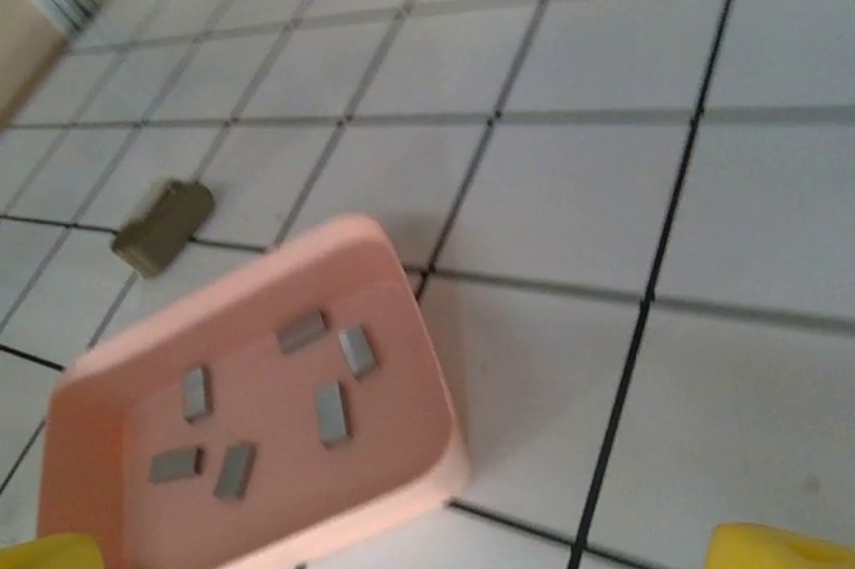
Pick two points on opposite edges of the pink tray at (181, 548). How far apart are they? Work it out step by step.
True size ~ 18.1 cm
Opposite edges: (39, 514), (430, 344)
Size in the image = sqrt((430 - 39)**2 + (514 - 344)**2) = 426 px
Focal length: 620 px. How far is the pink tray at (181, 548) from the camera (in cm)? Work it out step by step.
Distance from the camera = focal length * true size / size in the image = 620 * 18.1 / 426 = 26.3 cm
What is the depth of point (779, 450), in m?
0.200
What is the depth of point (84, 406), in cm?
30.0
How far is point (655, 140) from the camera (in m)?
0.281
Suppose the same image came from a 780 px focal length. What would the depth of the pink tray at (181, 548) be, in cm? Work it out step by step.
Distance from the camera = focal length * true size / size in the image = 780 * 18.1 / 426 = 33.1 cm
